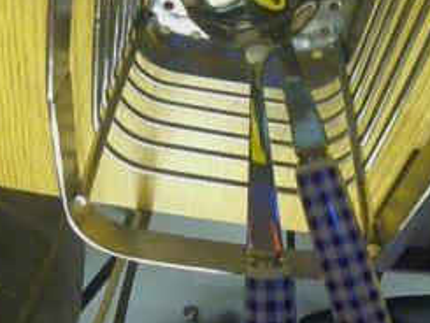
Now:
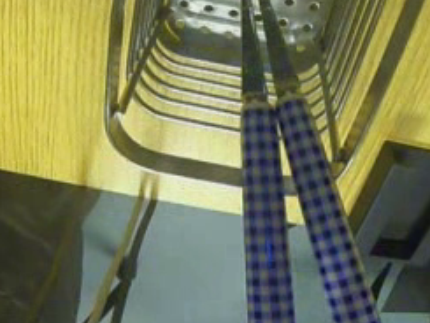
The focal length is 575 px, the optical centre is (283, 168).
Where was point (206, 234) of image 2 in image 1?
hidden
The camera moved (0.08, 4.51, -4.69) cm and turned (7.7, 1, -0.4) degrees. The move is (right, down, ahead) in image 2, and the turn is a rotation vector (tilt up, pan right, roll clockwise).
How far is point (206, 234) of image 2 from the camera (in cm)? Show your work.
In image 1: hidden, so can't triangulate
Estimated depth ≈ 139.9 cm
